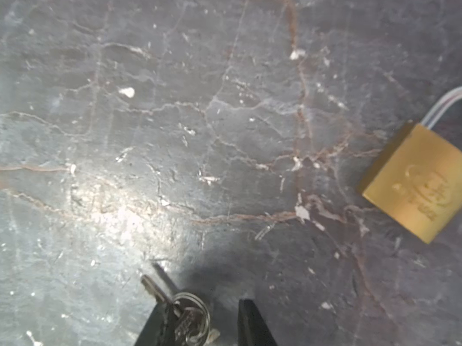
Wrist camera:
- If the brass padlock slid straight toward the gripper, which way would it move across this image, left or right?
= left
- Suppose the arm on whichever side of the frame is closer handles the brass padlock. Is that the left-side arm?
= no
